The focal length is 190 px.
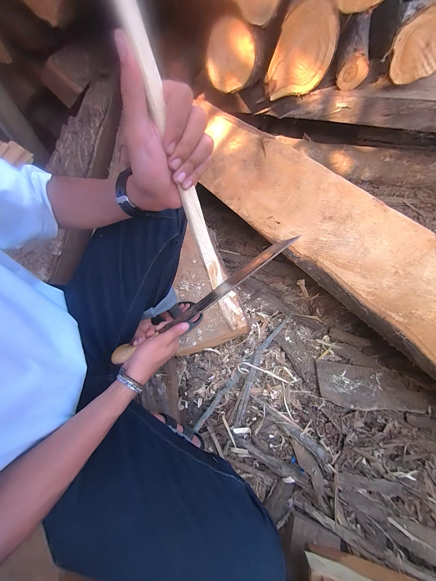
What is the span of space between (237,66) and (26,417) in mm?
1247

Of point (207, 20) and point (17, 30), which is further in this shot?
point (17, 30)

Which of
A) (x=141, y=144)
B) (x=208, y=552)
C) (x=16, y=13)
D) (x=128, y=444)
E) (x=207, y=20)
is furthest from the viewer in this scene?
(x=16, y=13)

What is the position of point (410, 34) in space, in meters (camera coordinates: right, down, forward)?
(0.601, -0.802, 0.601)

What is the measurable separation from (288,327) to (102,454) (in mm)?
702

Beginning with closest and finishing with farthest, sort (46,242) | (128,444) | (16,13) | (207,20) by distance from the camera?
(128,444) → (46,242) → (207,20) → (16,13)

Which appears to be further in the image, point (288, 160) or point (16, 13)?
point (16, 13)

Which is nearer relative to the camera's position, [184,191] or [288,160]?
[184,191]

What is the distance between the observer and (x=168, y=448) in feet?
1.019

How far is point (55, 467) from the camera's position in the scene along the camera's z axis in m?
0.238

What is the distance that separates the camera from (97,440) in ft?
0.907

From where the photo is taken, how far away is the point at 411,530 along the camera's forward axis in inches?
20.48

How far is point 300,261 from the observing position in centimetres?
66.8

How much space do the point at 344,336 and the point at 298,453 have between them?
451 millimetres

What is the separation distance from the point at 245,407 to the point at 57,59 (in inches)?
92.26

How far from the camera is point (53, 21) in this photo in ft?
3.635

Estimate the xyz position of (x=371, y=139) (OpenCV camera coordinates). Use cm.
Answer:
(84.6, -83.5, 106.3)

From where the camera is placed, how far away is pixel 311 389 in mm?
695

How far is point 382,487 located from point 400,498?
0.219 ft

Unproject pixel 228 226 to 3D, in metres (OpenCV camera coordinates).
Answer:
(0.064, -0.378, 1.145)

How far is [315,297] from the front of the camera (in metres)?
0.857

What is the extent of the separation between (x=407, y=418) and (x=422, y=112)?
1078mm

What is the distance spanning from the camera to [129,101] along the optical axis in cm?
15.1
